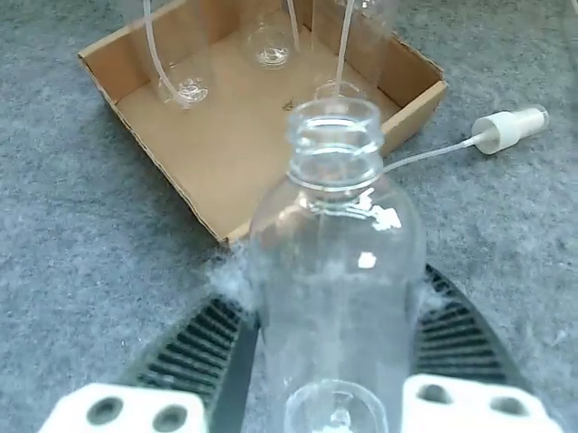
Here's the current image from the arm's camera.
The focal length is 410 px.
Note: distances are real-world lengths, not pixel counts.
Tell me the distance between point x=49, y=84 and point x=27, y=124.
about 3.4 cm
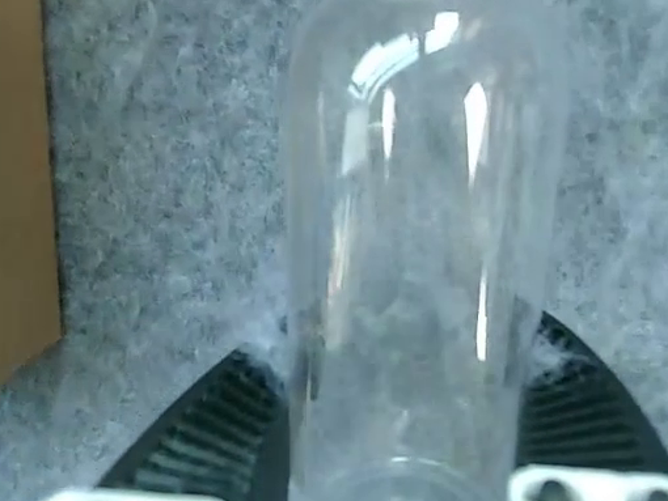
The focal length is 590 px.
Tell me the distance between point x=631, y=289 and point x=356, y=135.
about 7.0 cm
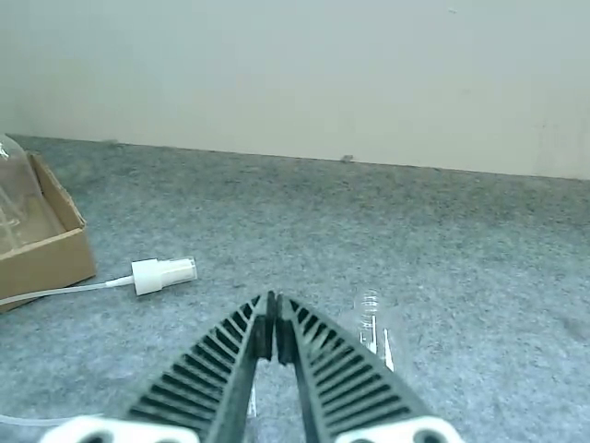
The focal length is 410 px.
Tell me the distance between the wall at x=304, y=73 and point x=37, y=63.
about 28.1 cm
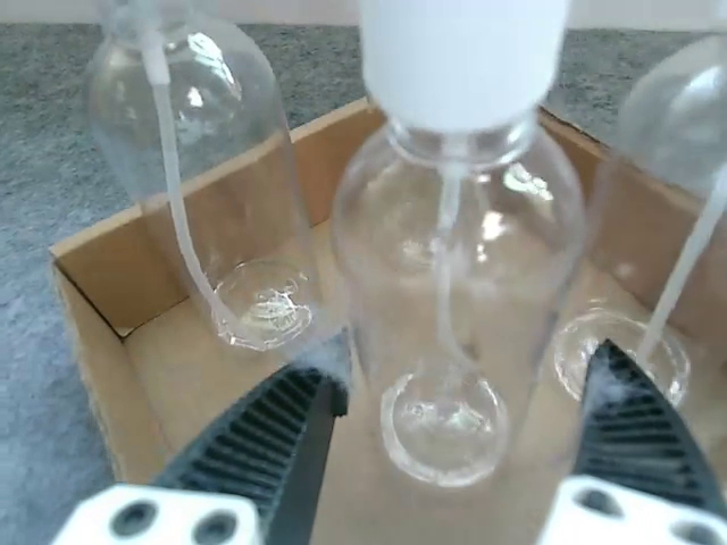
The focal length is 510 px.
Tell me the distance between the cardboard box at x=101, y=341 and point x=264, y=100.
about 8.5 cm
